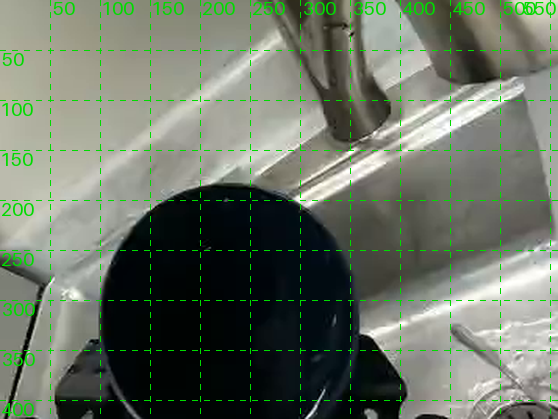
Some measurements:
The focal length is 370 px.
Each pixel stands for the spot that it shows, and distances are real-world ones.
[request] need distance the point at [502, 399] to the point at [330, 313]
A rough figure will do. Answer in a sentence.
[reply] The distance separating the point at [502, 399] and the point at [330, 313] is roughly 0.37 meters.
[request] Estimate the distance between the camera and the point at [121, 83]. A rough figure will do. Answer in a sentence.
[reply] The distance from the camera to the point at [121, 83] comes out to 0.41 meters.
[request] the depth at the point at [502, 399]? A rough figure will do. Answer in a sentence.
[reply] The scene depth at the point at [502, 399] is 0.38 meters.
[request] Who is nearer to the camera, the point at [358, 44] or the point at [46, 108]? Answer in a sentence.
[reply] Looking at the point at [358, 44] and the point at [46, 108], what sits nearer the lens is the point at [358, 44].
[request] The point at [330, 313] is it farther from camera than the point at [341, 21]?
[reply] no
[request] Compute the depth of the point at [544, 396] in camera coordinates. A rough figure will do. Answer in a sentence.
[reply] The point at [544, 396] lies at roughly 0.37 meters from the camera.
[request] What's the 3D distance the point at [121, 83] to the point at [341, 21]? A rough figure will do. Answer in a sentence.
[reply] The vector from the point at [121, 83] to the point at [341, 21] has a length of 0.27 meters.
